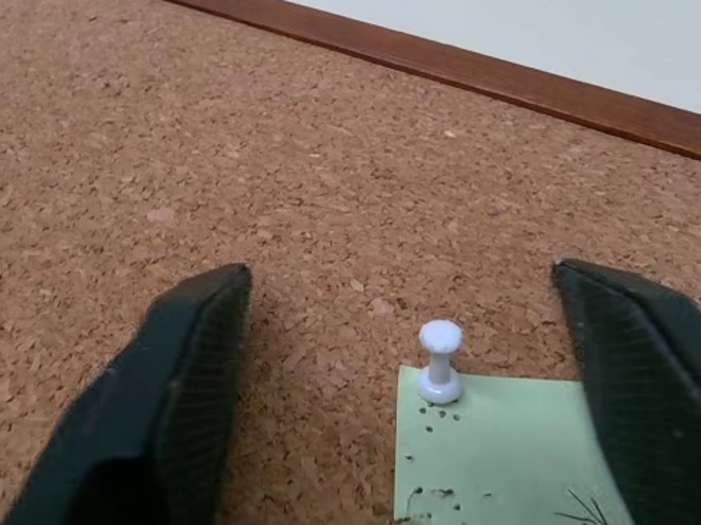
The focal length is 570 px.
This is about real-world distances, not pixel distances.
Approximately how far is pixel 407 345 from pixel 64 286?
68 millimetres

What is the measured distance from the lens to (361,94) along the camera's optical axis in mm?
156

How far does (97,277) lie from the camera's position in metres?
0.11

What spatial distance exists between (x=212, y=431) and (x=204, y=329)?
0.049 ft

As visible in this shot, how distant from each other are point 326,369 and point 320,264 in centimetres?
2.4

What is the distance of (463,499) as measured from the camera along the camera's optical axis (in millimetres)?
85

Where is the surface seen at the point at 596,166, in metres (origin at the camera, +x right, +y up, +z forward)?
(0.060, 0.023, 0.136)

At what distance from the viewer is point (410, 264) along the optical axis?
115mm

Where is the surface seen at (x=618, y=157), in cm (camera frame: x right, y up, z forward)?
(6.6, 2.6, 13.8)

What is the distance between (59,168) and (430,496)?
0.11 metres

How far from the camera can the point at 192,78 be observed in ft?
0.53

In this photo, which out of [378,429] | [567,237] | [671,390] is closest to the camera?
[671,390]

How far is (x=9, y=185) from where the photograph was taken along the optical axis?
130 millimetres

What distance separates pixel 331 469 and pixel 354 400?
12 millimetres

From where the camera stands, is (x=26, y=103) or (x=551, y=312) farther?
(x=26, y=103)

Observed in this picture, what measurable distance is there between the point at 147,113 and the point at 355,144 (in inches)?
2.25

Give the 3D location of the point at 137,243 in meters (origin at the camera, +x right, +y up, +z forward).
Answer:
(-0.045, 0.004, 0.119)

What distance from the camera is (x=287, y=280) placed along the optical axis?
11.3cm

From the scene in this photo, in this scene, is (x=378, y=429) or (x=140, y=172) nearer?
(x=378, y=429)

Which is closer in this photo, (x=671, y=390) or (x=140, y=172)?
(x=671, y=390)

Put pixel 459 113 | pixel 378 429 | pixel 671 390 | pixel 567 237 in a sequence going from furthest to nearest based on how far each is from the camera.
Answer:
1. pixel 459 113
2. pixel 567 237
3. pixel 378 429
4. pixel 671 390

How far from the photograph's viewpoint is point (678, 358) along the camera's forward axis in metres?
0.07

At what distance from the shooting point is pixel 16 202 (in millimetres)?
126
